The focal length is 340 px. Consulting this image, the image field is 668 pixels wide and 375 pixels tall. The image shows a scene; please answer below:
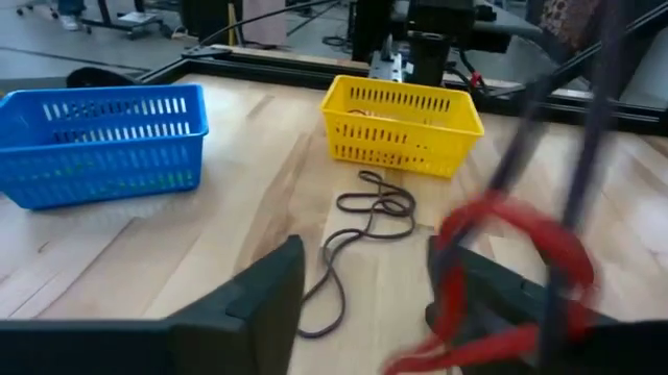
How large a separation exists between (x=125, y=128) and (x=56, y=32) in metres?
4.51

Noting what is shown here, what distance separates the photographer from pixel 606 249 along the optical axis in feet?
0.89

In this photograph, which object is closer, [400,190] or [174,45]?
[400,190]

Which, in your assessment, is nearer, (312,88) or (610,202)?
(610,202)

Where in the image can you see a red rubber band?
[509, 264]

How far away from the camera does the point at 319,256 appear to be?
24.0 cm

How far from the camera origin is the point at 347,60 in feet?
2.14

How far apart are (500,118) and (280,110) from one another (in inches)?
12.32

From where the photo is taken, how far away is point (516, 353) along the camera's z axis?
6.2cm

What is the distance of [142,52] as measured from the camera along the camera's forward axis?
10.776 ft

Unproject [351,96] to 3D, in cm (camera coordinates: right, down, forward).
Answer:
(1.7, -11.3, 40.4)

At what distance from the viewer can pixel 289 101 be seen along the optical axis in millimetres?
466

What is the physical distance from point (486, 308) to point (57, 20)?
543.0 centimetres

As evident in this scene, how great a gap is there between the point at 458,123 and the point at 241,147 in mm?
233

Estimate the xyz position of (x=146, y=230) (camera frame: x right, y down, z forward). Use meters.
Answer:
(-0.139, 0.029, 0.246)

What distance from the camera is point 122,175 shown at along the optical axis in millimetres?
255

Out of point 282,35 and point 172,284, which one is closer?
point 172,284

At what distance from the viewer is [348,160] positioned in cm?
34.8
